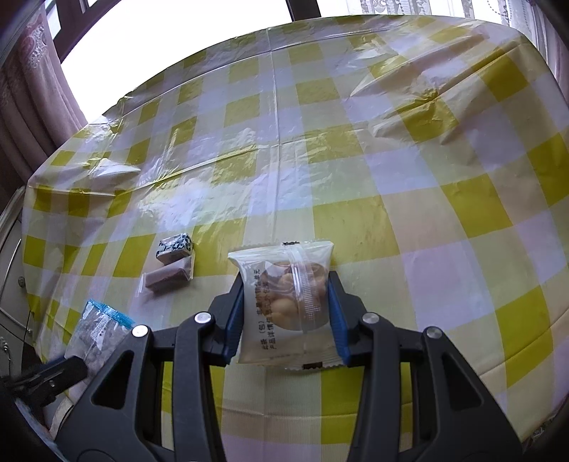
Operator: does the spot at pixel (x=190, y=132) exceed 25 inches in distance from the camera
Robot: no
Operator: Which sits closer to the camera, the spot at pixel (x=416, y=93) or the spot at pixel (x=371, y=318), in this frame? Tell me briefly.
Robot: The spot at pixel (x=371, y=318).
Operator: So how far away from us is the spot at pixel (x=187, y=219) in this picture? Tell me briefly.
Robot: Roughly 8.1 inches from the viewpoint.
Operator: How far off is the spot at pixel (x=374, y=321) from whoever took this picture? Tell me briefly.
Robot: The spot at pixel (x=374, y=321) sits about 2.9 inches away.
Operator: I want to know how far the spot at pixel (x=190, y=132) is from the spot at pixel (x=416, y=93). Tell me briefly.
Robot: I'd say 12.5 inches.
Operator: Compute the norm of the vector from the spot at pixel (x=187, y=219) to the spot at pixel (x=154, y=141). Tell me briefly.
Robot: Close to 9.1 inches.
